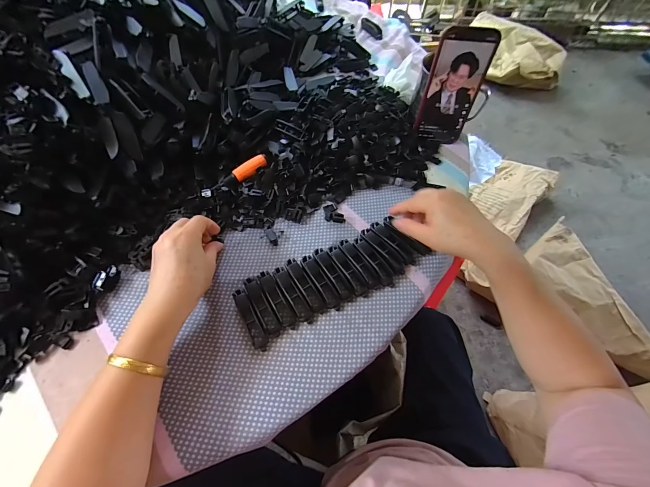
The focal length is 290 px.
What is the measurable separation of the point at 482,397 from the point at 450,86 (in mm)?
1058

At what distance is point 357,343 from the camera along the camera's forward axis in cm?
32.9

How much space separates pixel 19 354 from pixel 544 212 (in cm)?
187.1

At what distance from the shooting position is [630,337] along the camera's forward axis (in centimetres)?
101.0

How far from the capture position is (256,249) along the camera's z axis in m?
0.38

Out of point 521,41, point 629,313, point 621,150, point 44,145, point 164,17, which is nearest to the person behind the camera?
point 44,145

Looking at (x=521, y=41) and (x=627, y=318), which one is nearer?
(x=627, y=318)

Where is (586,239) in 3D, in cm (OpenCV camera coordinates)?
(133.1, -2.1, 146.2)

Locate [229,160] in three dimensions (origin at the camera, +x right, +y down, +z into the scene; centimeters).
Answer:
(-14.6, -12.6, 43.6)

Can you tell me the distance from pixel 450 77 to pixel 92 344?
1.893 ft

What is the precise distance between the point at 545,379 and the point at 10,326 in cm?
59.3

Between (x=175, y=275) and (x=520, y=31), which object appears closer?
(x=175, y=275)

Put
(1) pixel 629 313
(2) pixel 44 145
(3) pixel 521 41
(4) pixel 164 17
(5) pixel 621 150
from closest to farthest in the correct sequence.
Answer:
(2) pixel 44 145 → (4) pixel 164 17 → (1) pixel 629 313 → (5) pixel 621 150 → (3) pixel 521 41

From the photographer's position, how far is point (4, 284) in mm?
301

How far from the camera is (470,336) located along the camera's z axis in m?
1.12

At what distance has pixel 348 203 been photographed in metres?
0.42

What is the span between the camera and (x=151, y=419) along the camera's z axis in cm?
26.6

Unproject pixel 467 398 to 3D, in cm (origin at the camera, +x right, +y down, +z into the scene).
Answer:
(25.4, 27.8, 51.4)

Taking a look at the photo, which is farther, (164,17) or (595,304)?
(595,304)

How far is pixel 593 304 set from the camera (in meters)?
1.05

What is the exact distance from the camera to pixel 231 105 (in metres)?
0.43

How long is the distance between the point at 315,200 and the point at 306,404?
260 millimetres

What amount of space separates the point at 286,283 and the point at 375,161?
0.23 metres
